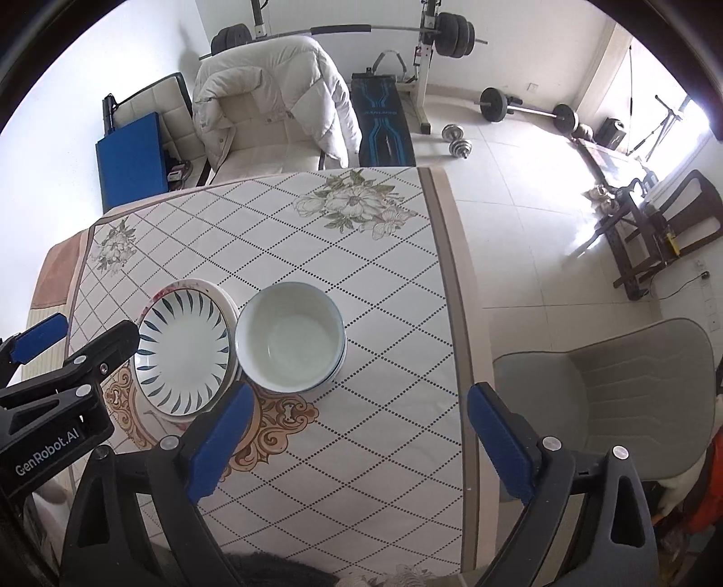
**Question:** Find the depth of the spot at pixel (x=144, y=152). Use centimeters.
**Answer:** 70.7

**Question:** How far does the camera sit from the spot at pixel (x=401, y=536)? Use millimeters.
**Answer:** 277

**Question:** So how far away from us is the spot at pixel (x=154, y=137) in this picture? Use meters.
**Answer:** 0.700

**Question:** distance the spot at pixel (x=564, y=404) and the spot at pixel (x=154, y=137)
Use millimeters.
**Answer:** 1635

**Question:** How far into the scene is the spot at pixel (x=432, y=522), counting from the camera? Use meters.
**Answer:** 0.282

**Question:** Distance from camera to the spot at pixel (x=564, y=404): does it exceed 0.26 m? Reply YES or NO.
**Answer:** YES.

